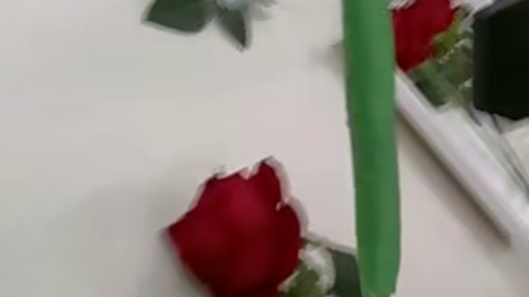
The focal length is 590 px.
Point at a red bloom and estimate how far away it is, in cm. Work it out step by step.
Pixel: (242, 239)
Edges: (190, 269), (298, 215)
Apparent size = √((298 - 190)² + (269 - 215)²) = 121 px
Physical size ≈ 7.0 cm
Depth = focal length × physical size / apparent size = 590 × 7.0 / 121 = 34.1 cm
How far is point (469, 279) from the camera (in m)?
0.57
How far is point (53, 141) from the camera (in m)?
0.34
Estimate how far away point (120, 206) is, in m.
0.35
